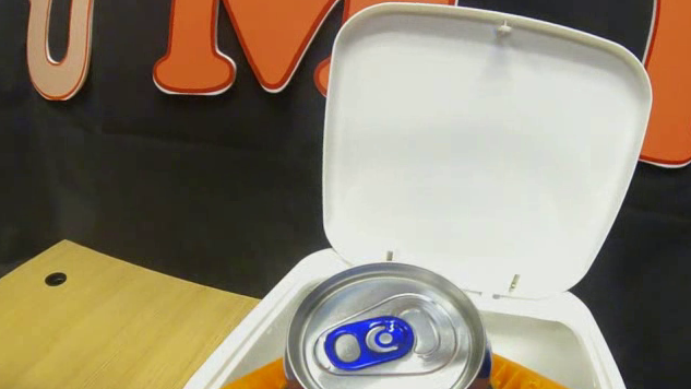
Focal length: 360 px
[request] Is the spot at pixel (116,330) set back farther from the camera than the spot at pixel (605,112)?
[reply] yes
[request] Distance of the spot at pixel (124,126) from the lens? [inches]
[reply] ~15.3 inches
[request] What's the range from the camera to the spot at pixel (103,99)? [inches]
[reply] ~14.8 inches
